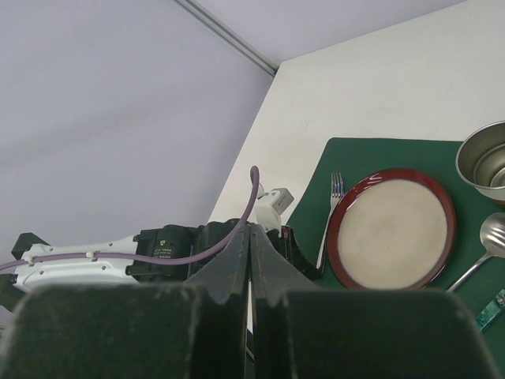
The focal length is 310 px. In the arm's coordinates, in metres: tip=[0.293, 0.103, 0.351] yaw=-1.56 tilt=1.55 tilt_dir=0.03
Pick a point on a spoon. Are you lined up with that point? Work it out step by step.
Spoon: pixel (493, 227)
Going straight down, the gripper lands at: (495, 337)
Error right in the image ≈ 0.050 m
Error up in the image ≈ 0.102 m
Image right, in the arm's axes = (cos(yaw), sin(yaw)) = (cos(-1.56), sin(-1.56)) = (0.011, -1.000)
Image up, in the arm's axes = (-sin(yaw), cos(yaw)) = (1.000, 0.011)
Move = error right × image right + error up × image up = 0.050 × (0.011, -1.000) + 0.102 × (1.000, 0.011) = (0.103, -0.049) m
Goal = tip + move = (0.293, 0.103) + (0.103, -0.049) = (0.396, 0.054) m
Distance to move = √(0.103² + (-0.049)²) = 0.114 m
Lined up (within 0.02 m)? 0.114 ≥ 0.02, so no
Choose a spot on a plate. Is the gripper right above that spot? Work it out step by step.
Plate: pixel (391, 233)
Going straight down, the gripper lands at: (495, 337)
Error right in the image ≈ -0.066 m
Error up in the image ≈ 0.152 m
Image right, in the arm's axes = (cos(yaw), sin(yaw)) = (cos(-1.56), sin(-1.56)) = (0.011, -1.000)
Image up, in the arm's axes = (-sin(yaw), cos(yaw)) = (1.000, 0.011)
Move = error right × image right + error up × image up = -0.066 × (0.011, -1.000) + 0.152 × (1.000, 0.011) = (0.151, 0.068) m
Goal = tip + move = (0.293, 0.103) + (0.151, 0.068) = (0.444, 0.171) m
Distance to move = √(0.151² + 0.068²) = 0.166 m
Lined up (within 0.02 m)? 0.166 ≥ 0.02, so no
